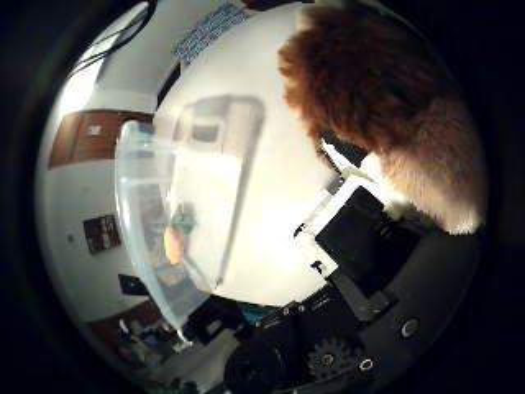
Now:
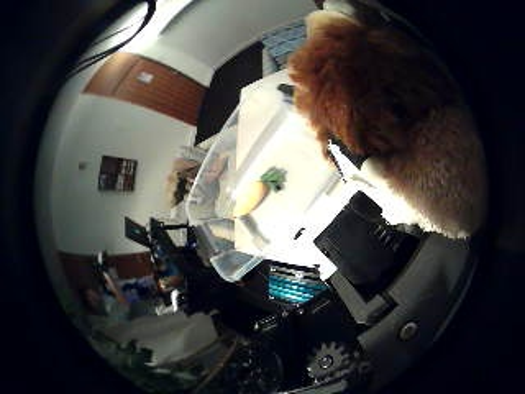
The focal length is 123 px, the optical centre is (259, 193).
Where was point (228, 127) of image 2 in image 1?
[118, 189]
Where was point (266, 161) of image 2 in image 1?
[173, 199]
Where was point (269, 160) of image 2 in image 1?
[175, 197]
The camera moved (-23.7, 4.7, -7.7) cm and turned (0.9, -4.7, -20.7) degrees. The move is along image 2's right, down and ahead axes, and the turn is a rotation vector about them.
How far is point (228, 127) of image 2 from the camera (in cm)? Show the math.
Same point in image 1: (118, 189)
Lens distortion: too large to triangulate
Depth by eye ≈ 30.7 cm
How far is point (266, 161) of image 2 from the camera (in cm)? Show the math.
Same point in image 1: (173, 199)
Lens distortion: too large to triangulate
Depth by eye ≈ 41.0 cm
